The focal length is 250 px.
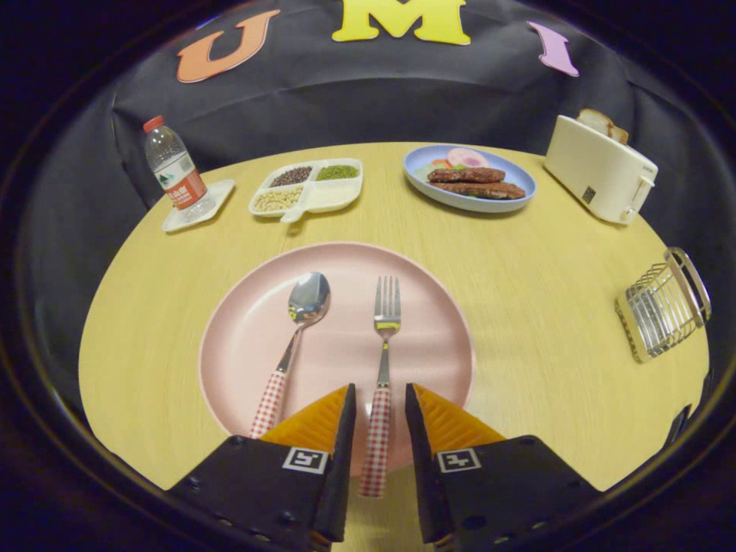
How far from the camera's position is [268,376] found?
6.49 inches

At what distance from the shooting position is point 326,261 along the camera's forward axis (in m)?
0.226

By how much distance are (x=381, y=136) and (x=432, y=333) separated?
0.610 m

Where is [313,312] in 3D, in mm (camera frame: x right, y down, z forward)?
(-45, 34, 196)

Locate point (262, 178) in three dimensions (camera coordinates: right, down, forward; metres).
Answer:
(-0.205, -0.215, 0.408)

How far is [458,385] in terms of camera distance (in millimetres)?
145

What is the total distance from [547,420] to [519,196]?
29.2cm

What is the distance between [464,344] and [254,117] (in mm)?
730

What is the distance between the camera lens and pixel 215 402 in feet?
0.437

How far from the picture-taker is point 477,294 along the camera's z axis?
0.207 metres

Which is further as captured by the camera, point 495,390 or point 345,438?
point 495,390

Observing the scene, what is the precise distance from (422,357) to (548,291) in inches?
5.97

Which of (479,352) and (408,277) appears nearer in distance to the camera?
(479,352)

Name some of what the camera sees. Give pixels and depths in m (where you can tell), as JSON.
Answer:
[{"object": "pink plate", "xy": [240, 338], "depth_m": 0.186}, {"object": "fork", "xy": [382, 360], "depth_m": 0.170}, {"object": "wire holder", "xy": [662, 303]}, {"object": "spoon", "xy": [294, 346], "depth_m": 0.177}]

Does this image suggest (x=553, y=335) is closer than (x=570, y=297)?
Yes

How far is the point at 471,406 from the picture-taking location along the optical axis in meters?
0.145

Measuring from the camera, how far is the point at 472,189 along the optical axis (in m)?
0.279

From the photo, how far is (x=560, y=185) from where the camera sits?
0.345 meters
